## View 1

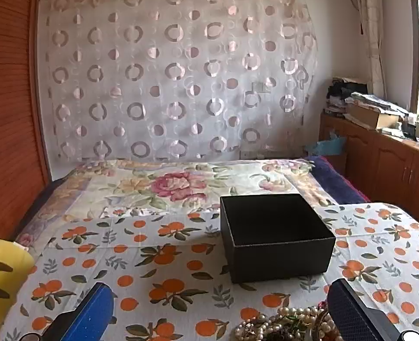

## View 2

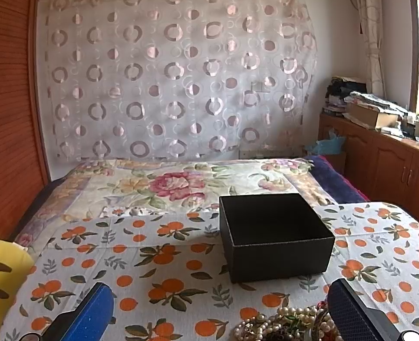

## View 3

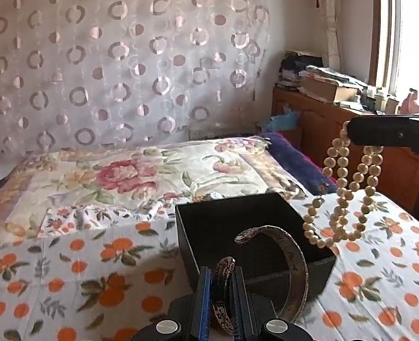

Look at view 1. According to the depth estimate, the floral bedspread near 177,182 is 1.28 m from the camera.
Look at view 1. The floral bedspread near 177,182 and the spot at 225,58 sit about 1.25 m from each other.
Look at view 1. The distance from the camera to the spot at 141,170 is 1.42 m.
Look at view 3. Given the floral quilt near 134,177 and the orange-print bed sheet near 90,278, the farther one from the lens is the floral quilt.
